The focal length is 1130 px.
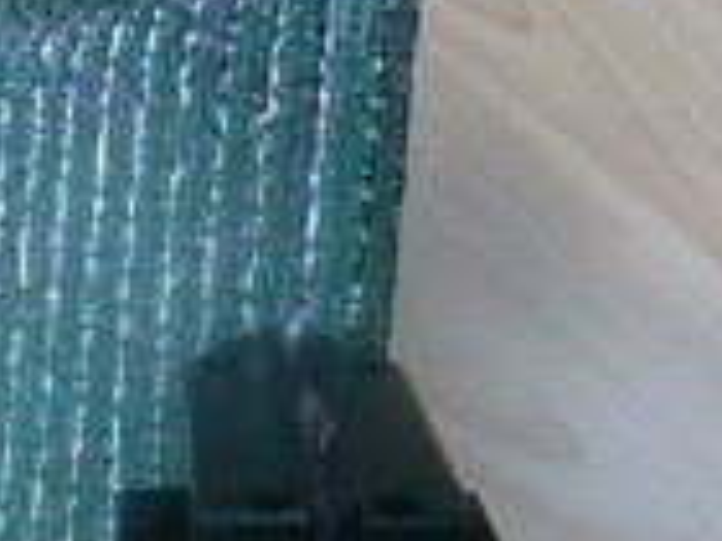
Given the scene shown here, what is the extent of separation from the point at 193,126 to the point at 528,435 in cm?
12.5

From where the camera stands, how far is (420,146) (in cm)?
24.4

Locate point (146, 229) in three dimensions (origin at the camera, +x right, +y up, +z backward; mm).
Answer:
(-28, 5, -142)

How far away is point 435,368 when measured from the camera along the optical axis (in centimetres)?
23.6

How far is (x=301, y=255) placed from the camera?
122mm

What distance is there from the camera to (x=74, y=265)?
0.499 ft

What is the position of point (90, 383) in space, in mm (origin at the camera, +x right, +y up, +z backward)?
(-36, -15, -145)

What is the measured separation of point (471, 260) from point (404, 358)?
0.025 meters

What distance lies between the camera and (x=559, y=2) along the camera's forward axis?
0.841 ft

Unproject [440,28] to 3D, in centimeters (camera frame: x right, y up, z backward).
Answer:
(1.5, 5.1, -25.0)

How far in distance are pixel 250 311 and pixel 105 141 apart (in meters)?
0.040

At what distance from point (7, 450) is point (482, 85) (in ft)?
0.450

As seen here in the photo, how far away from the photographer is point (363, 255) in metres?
0.116

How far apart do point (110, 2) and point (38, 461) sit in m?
0.064

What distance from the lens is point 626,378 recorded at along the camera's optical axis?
24.5 centimetres

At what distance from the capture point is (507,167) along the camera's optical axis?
0.247m

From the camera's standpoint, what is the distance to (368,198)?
11.7 centimetres
